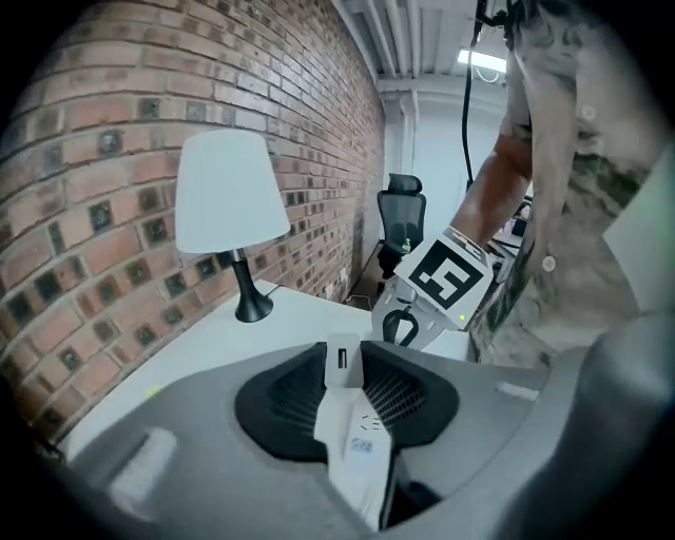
[request] Give me the range from the camera to the point at (x=345, y=407). No need to be exact.
[reply] 184mm.
[request] Give me the range from the camera to the point at (x=227, y=342). No need to be exact.
[reply] 267mm.
[request] Give me the range from the camera to the lamp at (x=227, y=195). No need to be exact.
[reply] 183mm.
[request] Give me the range from the camera to the point at (x=299, y=176). No need to be exact.
[reply] 564mm.
[request] Give me the range from the camera to the point at (x=384, y=206). No need to be exact.
[reply] 1176mm.
[request] Give me the range from the camera to the point at (x=349, y=171). No need to be exact.
[reply] 1020mm.
